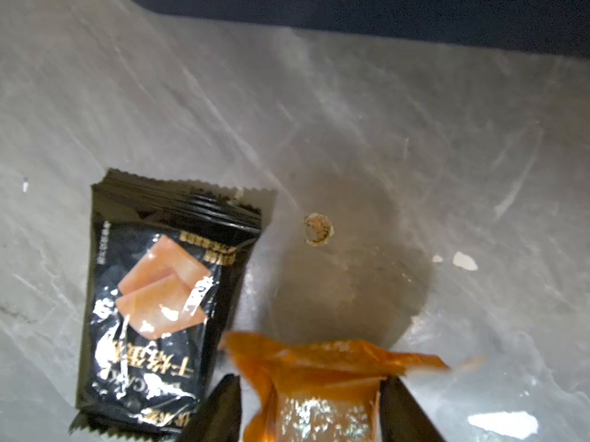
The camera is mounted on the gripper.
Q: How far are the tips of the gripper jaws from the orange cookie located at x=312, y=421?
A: 0.012 meters
